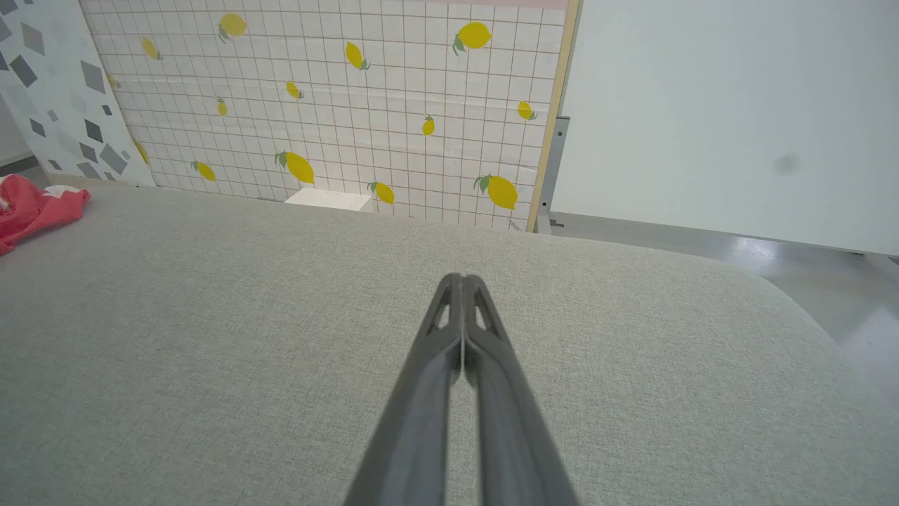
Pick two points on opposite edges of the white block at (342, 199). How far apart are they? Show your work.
Real span ≈ 23.2 cm
Edge pixels: (293, 194), (373, 203)
Span in the image = sqrt((373 - 293)^2 + (203 - 194)^2) = 81 px
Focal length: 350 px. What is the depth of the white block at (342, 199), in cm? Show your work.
Distance = focal length * real span / span in the image = 350 * 23.2 / 81 = 100.2 cm
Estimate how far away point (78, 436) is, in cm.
20.7
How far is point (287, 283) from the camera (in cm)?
32.9
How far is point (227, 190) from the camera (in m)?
1.094
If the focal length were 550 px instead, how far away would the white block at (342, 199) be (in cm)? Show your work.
Distance = focal length * real span / span in the image = 550 * 23.2 / 81 = 157.5 cm
